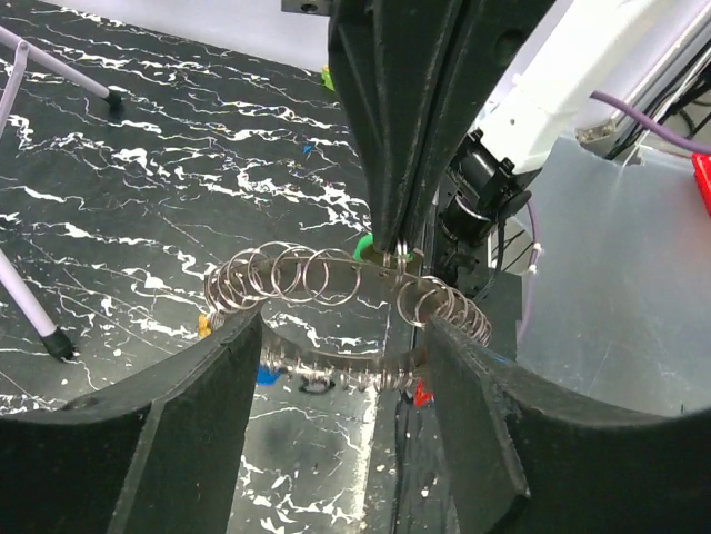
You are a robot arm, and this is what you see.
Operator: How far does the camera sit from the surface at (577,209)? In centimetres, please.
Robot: Around 63.3cm.
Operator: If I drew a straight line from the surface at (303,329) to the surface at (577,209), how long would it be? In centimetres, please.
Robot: It comes to 44.6cm.
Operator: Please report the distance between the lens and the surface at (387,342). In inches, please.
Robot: 18.5in.
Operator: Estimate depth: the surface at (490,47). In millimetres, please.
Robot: About 111mm from the camera.
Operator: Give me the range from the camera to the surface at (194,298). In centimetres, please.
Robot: Estimated at 45.7cm.
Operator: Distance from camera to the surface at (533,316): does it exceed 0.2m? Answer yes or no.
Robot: Yes.
